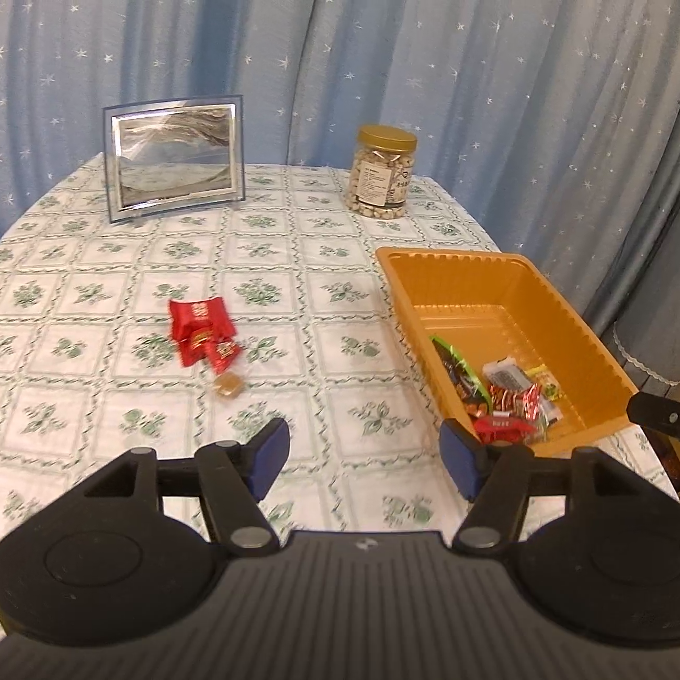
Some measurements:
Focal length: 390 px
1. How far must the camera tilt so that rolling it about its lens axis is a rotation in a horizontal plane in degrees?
47°
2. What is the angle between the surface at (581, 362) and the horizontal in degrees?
78°
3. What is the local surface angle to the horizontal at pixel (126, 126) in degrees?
69°
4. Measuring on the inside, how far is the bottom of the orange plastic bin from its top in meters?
0.066 m
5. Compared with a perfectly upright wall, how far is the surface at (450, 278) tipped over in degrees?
17°
